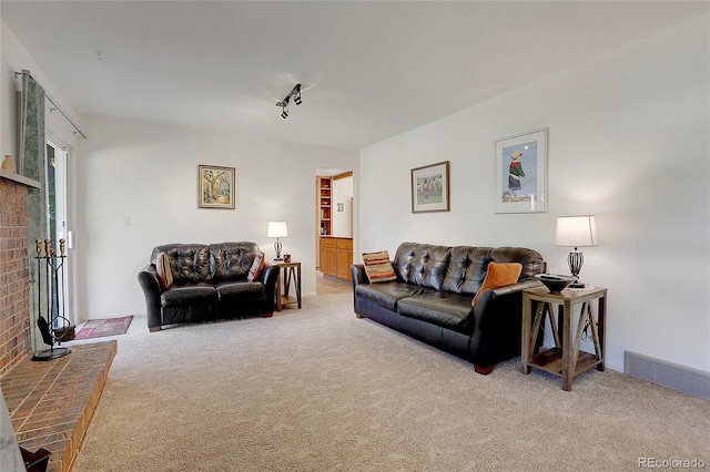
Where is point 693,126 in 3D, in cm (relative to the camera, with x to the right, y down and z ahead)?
(230, -74, 237)

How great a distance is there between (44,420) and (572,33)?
383 cm

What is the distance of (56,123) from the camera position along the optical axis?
3.37m

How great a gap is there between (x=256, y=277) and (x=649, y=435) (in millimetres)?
3842

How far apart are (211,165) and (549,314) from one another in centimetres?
446

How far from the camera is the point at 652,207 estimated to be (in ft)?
8.39

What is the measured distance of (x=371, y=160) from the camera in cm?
589

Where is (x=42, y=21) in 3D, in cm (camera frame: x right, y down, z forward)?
(-204, -140, 228)

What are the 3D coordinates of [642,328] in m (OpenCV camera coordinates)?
(2.17, 0.70, 2.64)

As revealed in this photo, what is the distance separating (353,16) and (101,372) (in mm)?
2728

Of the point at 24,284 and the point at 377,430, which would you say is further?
the point at 24,284

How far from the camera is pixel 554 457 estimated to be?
68.1 inches

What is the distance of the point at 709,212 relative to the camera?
2.30 meters

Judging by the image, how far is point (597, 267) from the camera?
9.46 ft

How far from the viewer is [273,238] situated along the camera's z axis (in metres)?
5.38

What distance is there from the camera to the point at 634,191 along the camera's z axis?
2.66 metres

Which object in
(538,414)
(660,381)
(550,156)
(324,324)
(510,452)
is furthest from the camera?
(324,324)

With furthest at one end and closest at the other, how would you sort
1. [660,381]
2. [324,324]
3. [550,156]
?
[324,324], [550,156], [660,381]

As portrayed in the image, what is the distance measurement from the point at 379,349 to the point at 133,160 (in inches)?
152

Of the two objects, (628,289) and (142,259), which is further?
(142,259)

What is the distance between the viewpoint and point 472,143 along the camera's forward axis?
4.02 m

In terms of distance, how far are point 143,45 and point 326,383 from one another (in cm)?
281
